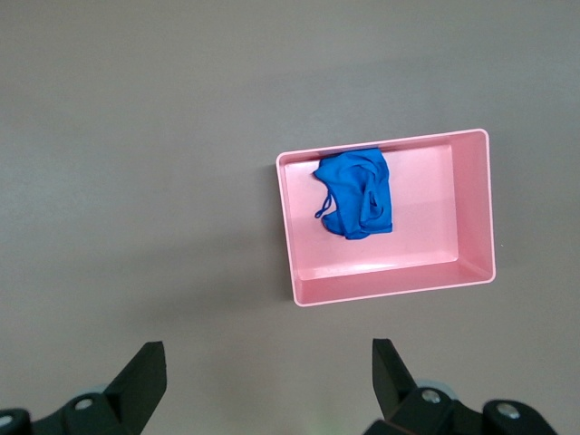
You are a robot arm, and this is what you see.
[INFO] the spot at pixel (341, 158) depth value: 0.579 m
[INFO] the spot at pixel (442, 277) camera range: 0.597 m
[INFO] front-most of the spot at pixel (128, 400), the spot at pixel (112, 130): The spot at pixel (128, 400)
[INFO] viewer distance to the spot at pixel (320, 197): 0.637 m
[INFO] distance the spot at pixel (341, 158) to the spot at pixel (112, 130): 0.405 m
[INFO] the spot at pixel (506, 391) distance to camera: 0.693 m
[INFO] point-to-point distance the spot at pixel (314, 353)–the spot at pixel (320, 197): 0.304 m
